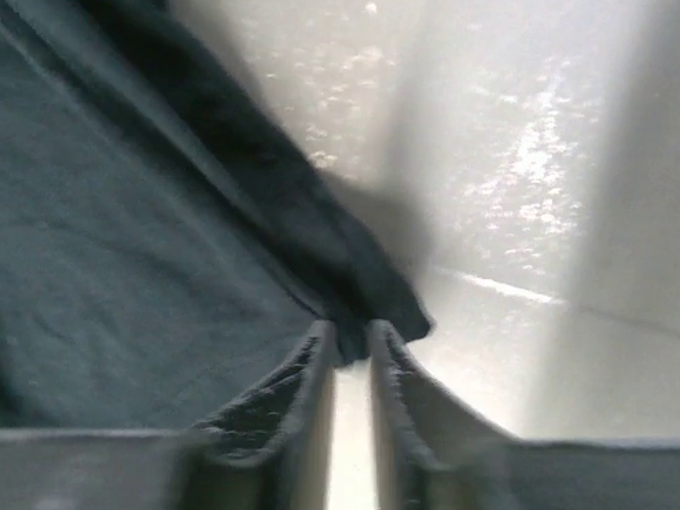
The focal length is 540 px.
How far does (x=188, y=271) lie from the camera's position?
6.83 inches

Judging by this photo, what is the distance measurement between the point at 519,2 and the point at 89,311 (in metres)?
0.165

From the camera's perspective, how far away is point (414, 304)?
166 mm

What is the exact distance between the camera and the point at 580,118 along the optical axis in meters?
0.152

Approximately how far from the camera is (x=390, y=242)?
6.85 inches

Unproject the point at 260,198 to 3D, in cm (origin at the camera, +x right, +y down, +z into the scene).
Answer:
(-2.3, -1.7, 16.1)

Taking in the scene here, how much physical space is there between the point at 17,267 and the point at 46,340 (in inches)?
1.09

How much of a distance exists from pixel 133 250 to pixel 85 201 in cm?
2.1

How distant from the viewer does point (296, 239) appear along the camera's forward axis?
161 millimetres

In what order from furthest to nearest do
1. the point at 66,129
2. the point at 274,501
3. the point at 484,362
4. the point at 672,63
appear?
1. the point at 484,362
2. the point at 66,129
3. the point at 672,63
4. the point at 274,501

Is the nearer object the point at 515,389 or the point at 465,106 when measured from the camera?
the point at 465,106

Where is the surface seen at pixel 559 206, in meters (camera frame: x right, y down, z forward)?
(0.068, -0.015, 0.162)

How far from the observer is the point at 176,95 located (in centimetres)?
15.5

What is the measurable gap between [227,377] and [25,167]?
0.093 metres

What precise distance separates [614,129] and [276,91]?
3.93 inches

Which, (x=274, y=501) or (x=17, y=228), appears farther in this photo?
(x=17, y=228)

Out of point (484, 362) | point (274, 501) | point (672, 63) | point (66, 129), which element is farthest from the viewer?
point (484, 362)

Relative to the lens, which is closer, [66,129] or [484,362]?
[66,129]

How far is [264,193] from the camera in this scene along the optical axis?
0.529ft

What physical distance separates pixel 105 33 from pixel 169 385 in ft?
0.377

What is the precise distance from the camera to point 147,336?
184 millimetres

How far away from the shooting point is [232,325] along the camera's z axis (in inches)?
6.95

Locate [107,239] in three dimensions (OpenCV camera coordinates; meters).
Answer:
(-0.074, -0.005, 0.174)
